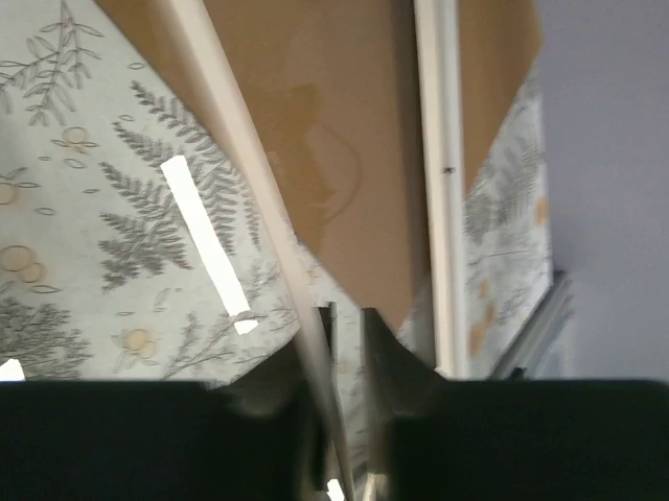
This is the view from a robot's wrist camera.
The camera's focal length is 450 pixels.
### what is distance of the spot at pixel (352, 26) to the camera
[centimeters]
28.6 centimeters

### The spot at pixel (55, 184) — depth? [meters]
0.178 meters

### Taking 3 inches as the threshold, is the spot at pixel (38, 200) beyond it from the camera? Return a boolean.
true

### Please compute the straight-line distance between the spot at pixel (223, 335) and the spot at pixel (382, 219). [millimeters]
145 millimeters

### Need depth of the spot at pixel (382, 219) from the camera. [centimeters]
32.8 centimeters

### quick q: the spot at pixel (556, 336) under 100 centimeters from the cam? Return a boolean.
true

